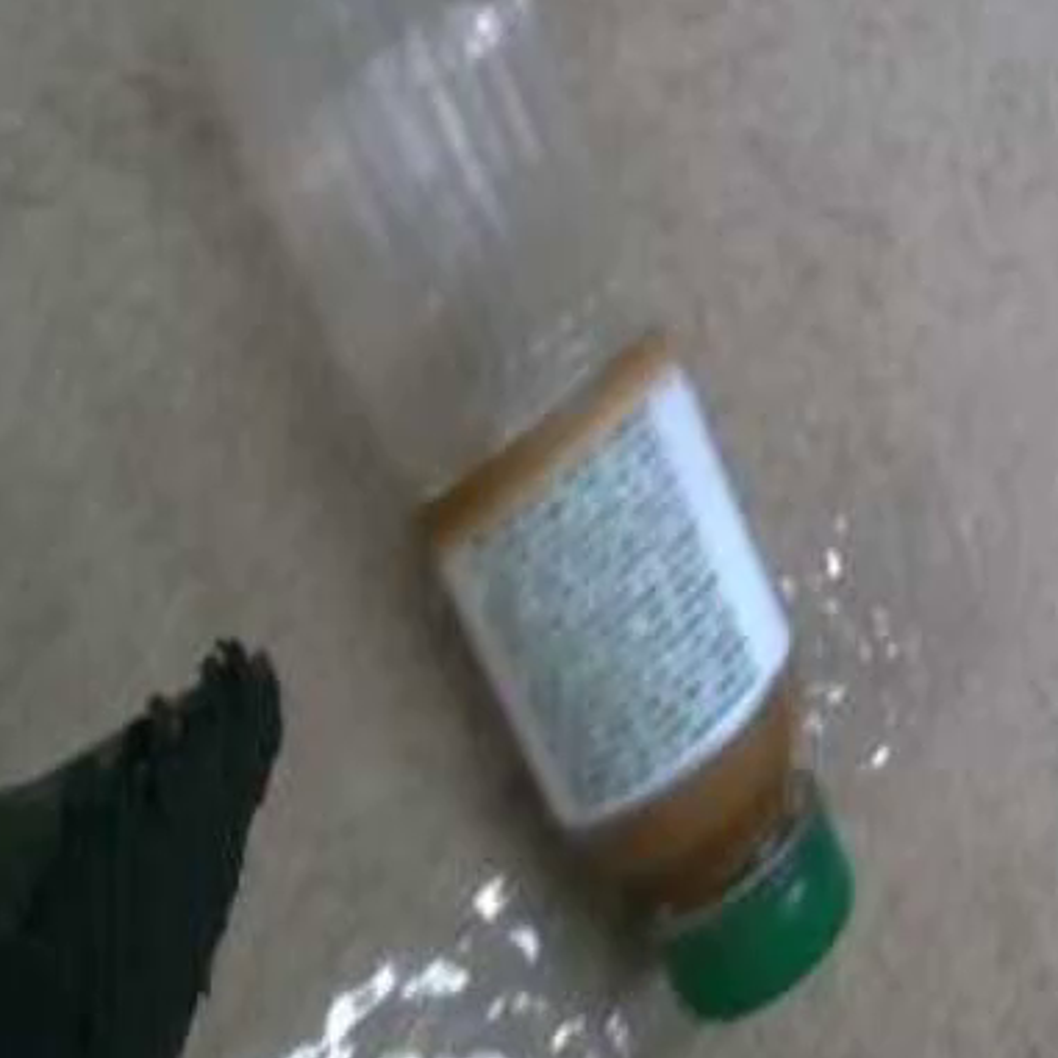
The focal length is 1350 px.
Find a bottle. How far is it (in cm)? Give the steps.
Position in the image: (412, 143)
Edge pixels: (397, 473), (677, 358)
Size in pixels = sqrt((677 - 397)^2 + (473 - 358)^2) = 303 px
Actual size ≈ 5.8 cm
Distance = focal length * actual size / size in pixels = 1350 * 5.8 / 303 = 25.8 cm
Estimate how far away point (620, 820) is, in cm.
25.1
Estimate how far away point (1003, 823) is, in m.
0.381
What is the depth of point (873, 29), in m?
0.383
